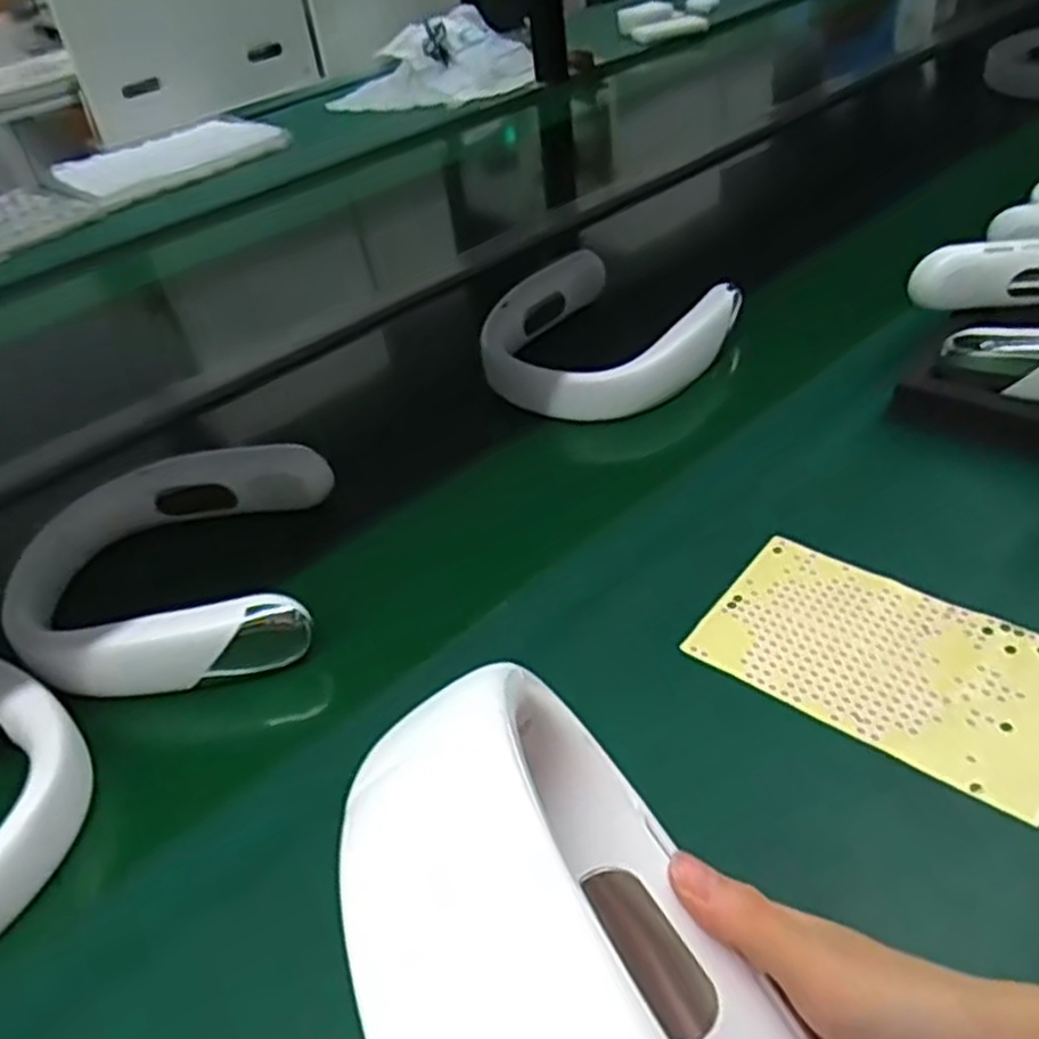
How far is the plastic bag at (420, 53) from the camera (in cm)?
148.7
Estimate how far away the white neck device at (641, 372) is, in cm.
74.7
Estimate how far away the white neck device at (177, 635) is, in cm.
57.7
